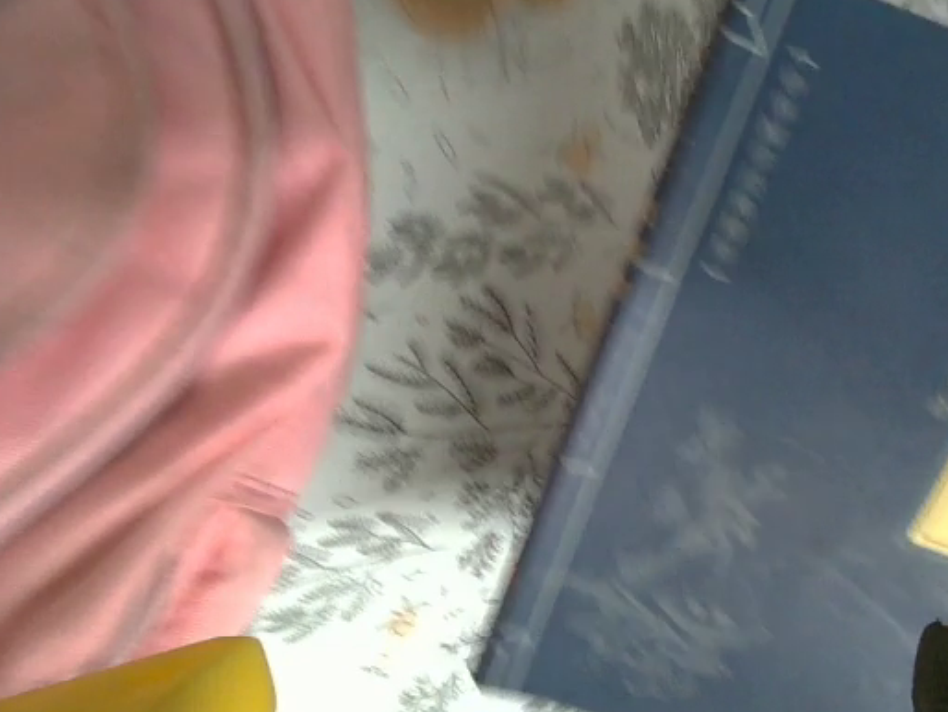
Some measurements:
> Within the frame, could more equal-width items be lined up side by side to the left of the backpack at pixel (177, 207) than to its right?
no
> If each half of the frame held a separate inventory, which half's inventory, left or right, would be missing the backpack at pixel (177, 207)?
right
